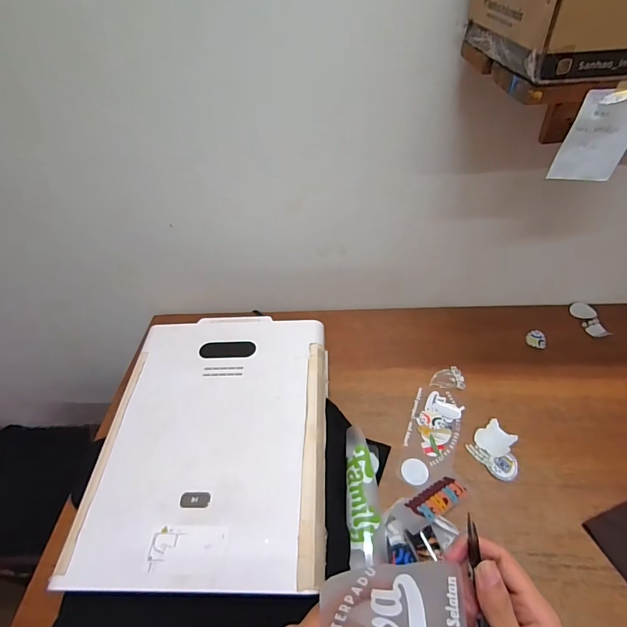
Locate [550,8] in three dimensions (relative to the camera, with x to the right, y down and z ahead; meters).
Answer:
(0.237, -0.306, 0.378)

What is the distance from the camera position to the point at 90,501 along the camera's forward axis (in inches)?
24.55

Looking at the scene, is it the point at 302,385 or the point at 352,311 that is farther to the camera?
the point at 352,311

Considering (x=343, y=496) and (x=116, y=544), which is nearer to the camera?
(x=116, y=544)

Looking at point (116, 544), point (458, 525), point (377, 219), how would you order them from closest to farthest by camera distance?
point (116, 544) → point (458, 525) → point (377, 219)

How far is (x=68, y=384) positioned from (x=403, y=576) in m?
1.766

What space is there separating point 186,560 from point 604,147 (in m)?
0.791

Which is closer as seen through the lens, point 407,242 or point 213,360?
point 213,360

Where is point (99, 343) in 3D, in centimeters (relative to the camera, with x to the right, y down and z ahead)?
(-95.2, 13.4, 167.9)

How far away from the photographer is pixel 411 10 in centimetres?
68.2

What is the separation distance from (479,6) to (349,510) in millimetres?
847

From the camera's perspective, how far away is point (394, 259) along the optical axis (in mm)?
1035

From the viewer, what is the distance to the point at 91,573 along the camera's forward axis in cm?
54.8

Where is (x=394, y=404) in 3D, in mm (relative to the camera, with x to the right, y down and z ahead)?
(192, 215, 894)

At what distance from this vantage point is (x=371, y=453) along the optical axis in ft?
2.558

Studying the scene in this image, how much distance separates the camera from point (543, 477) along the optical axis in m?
0.758

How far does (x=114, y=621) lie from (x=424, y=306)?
95.1 cm

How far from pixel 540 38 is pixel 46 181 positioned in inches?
60.06

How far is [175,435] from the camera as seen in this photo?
69.3 centimetres

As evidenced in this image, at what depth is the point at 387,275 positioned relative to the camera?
1065 mm

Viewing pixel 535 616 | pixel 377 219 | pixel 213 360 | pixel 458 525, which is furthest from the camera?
pixel 377 219

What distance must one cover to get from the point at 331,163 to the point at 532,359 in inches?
27.72

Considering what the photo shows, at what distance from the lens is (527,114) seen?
73.6 centimetres
